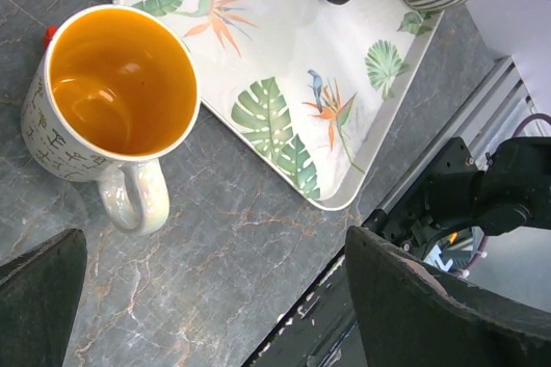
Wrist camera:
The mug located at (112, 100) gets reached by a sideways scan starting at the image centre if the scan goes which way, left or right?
Left.

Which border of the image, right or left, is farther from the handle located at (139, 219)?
Right.

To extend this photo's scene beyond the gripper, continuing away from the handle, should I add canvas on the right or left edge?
Right.

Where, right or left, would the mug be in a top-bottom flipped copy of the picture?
Left.

